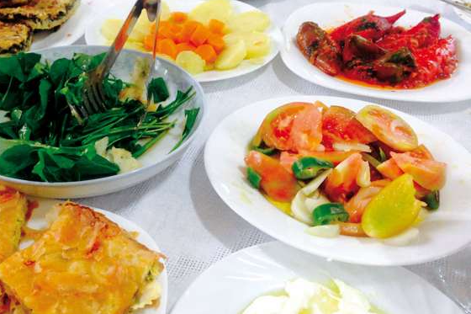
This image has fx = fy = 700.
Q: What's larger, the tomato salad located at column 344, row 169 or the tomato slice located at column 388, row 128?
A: It'd be the tomato salad.
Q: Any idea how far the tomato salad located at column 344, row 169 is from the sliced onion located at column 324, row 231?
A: Approximately 6.2cm.
